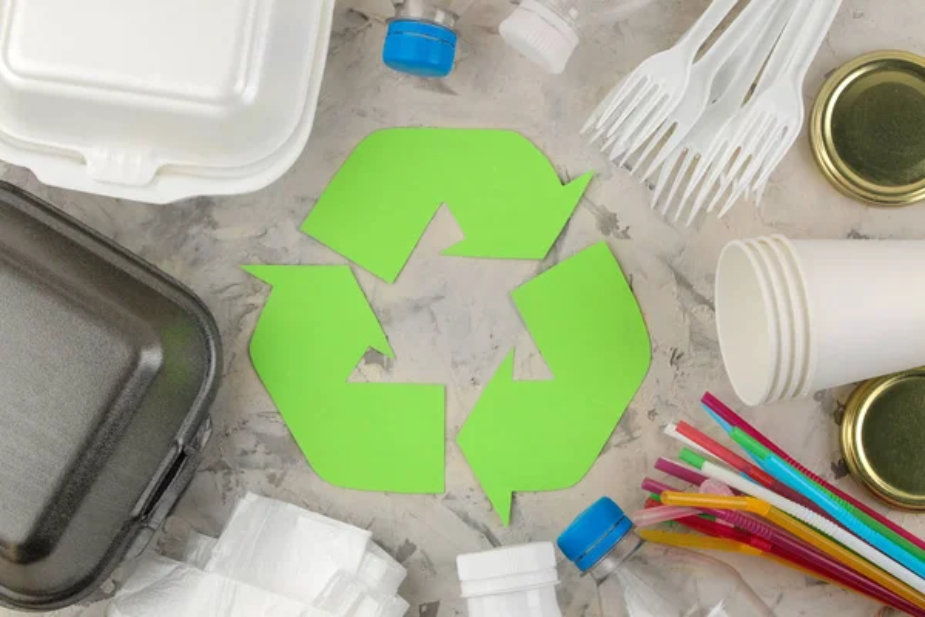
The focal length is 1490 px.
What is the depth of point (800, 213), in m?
0.68
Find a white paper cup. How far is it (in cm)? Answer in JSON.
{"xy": [746, 324], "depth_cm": 65.2}
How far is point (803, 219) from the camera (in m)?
0.68
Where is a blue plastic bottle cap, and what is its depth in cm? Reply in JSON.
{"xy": [594, 534], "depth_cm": 61.4}
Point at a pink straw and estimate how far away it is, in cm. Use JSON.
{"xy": [660, 515], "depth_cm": 64.0}
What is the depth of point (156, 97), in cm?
62.5
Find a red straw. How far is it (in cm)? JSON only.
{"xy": [746, 468], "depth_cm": 64.5}
